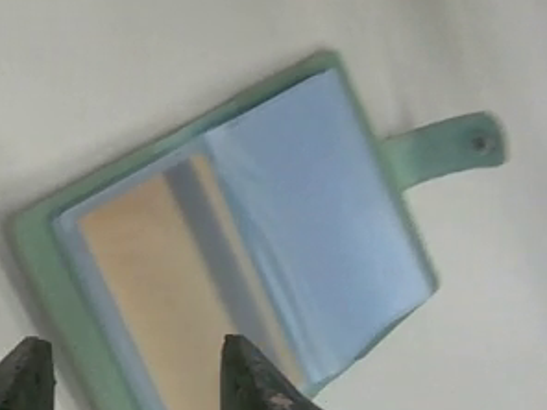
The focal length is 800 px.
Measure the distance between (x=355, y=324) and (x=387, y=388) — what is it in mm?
34

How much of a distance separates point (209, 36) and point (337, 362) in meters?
0.12

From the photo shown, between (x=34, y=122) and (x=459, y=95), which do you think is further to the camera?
(x=459, y=95)

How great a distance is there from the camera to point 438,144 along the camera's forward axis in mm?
321

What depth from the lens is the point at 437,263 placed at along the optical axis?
34.1 centimetres

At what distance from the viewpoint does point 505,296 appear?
1.208ft

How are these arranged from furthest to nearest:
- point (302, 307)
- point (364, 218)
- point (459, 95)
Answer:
point (459, 95)
point (364, 218)
point (302, 307)

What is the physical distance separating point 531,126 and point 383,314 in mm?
151

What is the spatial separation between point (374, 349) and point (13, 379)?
0.21m

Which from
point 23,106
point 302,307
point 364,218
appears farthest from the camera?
point 364,218

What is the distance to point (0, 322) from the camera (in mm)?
210

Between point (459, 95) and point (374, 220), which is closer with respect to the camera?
point (374, 220)

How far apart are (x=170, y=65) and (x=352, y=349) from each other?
118 millimetres

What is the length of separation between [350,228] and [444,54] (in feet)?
0.36

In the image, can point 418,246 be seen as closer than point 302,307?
No

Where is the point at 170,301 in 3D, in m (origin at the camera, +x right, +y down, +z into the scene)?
(-0.032, 0.029, 0.239)

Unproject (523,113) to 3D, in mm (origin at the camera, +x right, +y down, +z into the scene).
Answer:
(115, -42, 402)

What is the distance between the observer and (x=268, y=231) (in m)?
0.27

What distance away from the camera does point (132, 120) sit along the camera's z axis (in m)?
0.25

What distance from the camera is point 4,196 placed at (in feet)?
0.71

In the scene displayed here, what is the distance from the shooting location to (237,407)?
11.7 cm

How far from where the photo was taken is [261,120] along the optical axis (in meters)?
0.28

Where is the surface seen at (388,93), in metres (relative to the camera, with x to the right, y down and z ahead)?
(0.045, -0.045, 0.338)
